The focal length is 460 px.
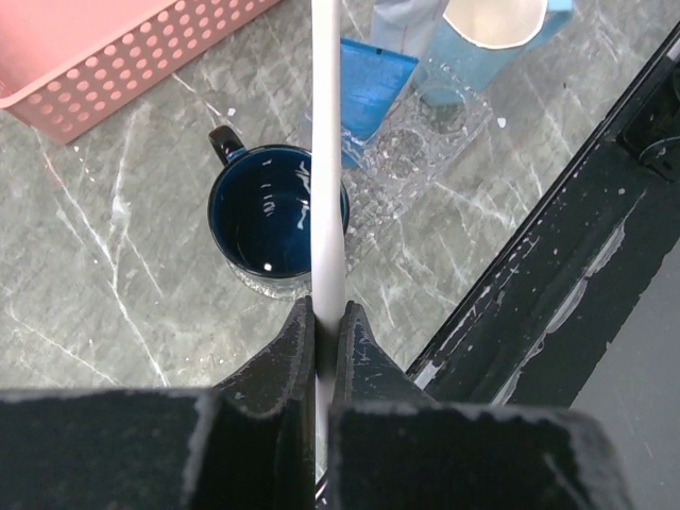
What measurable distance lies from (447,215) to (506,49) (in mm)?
142

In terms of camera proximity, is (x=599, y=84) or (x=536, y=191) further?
(x=599, y=84)

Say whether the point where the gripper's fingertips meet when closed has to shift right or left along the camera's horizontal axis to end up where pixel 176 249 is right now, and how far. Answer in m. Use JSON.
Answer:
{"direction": "left", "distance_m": 0.129}

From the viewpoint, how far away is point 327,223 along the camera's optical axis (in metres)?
0.117

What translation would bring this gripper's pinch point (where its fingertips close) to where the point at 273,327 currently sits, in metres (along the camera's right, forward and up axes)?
(-0.052, 0.219, -0.040)

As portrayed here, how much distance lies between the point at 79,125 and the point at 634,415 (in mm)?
518

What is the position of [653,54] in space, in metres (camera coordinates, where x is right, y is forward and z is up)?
(0.322, 0.456, 0.205)

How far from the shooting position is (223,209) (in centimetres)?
31.0

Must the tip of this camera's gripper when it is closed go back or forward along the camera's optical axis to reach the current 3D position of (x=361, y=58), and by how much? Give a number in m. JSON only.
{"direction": "forward", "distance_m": 0.108}

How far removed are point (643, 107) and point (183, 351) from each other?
0.473 metres

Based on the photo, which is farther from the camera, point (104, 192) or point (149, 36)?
point (104, 192)

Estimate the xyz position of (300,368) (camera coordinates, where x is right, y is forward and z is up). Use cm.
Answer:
(-0.8, 9.0, -2.2)

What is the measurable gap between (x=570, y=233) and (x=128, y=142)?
1.282 ft

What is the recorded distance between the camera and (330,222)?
0.117 meters

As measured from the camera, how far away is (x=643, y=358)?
0.391 meters

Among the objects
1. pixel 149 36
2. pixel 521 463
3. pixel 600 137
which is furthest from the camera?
pixel 600 137

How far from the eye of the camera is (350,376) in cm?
8.5

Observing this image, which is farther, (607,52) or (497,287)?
(607,52)

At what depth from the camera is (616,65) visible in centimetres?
44.6

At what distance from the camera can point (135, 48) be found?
33.6 cm

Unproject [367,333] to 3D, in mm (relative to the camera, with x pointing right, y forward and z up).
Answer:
(7, 112, -19)

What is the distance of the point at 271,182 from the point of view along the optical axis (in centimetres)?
33.3

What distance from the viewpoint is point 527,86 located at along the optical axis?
431mm

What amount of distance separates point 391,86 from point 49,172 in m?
0.284

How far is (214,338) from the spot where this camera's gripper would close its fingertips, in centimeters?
23.9

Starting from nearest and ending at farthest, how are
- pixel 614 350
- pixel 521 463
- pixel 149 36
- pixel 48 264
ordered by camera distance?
1. pixel 521 463
2. pixel 149 36
3. pixel 48 264
4. pixel 614 350

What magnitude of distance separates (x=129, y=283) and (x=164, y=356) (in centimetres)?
6.4
